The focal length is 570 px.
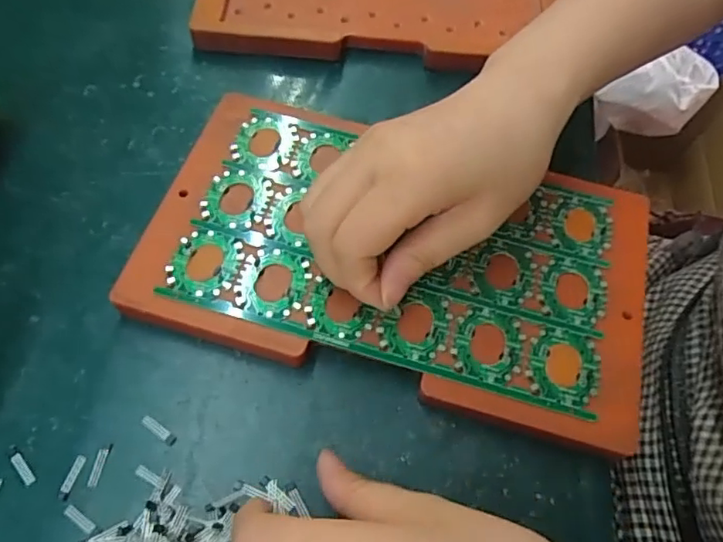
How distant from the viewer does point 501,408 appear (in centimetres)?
24.4

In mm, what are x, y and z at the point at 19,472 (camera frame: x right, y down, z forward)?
(-141, 83, 234)

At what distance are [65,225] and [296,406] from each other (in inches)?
6.06

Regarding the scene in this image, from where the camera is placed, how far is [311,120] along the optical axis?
31.7cm

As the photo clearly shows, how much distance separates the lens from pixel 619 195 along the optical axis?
0.302m

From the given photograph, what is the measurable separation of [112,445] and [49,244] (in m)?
0.112

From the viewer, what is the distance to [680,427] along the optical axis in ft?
0.959

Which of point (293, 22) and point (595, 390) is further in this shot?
point (293, 22)

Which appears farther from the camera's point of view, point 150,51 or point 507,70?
point 150,51

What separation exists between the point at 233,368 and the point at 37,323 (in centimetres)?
9.5

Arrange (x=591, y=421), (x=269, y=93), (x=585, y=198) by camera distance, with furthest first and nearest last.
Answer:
(x=269, y=93), (x=585, y=198), (x=591, y=421)

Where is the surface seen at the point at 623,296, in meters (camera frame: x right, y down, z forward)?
(0.126, 0.012, 0.273)

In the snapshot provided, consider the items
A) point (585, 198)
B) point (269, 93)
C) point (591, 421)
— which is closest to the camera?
point (591, 421)

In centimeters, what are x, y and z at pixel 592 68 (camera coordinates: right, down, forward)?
(10.6, -9.3, 26.1)

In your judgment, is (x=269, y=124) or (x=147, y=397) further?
(x=269, y=124)

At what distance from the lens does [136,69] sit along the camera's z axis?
13.74 inches

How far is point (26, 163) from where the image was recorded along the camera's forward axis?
0.312 m

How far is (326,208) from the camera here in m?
0.235

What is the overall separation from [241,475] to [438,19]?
0.299 metres

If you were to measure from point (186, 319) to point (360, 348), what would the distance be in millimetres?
80

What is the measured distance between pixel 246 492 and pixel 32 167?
212 mm

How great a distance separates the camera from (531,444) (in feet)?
0.826

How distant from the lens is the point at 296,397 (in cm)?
25.7
